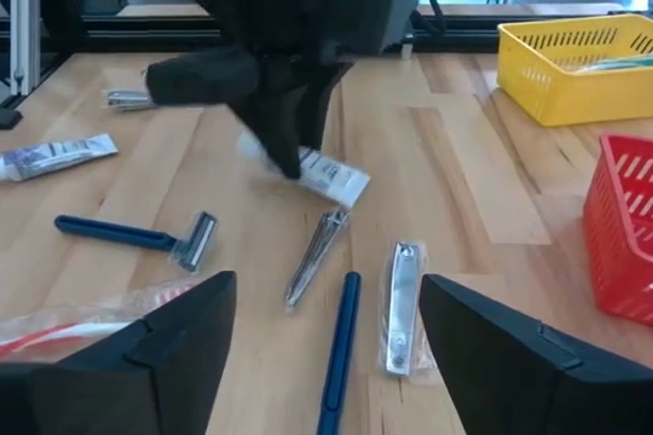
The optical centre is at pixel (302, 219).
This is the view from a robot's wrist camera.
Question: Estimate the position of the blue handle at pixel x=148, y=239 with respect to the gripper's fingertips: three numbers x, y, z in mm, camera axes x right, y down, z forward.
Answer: (-109, -5, 147)

